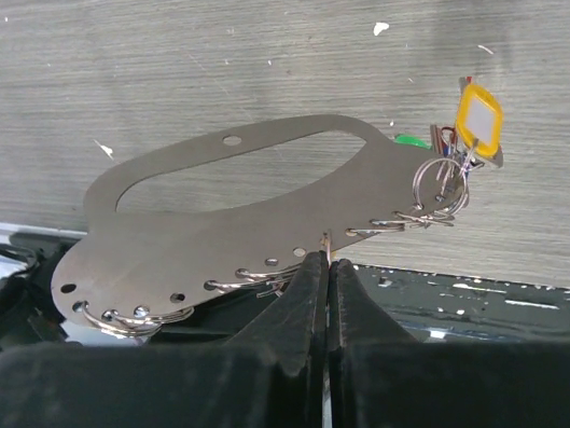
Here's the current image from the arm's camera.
Looking at this photo, what's the depth of the surface at <25, 377> (centimeters)? Number only.

3.6

What is the Euclidean distance between the surface at <25, 377> and the surface at <91, 83> (centimeters)? Number only.

41.6

Estimate the true distance between the surface at <205, 124> and the surface at <291, 187>. Give it in centimeters. Number only.

8.5

Looking at this photo, what's the depth of the surface at <205, 124> (centimeters)? Number only.

38.1

Is the surface at <91, 83> further away from the camera than the surface at <197, 370>?

Yes

Tell me if the surface at <525, 187> is nearer to the camera than 15 centimetres.

No

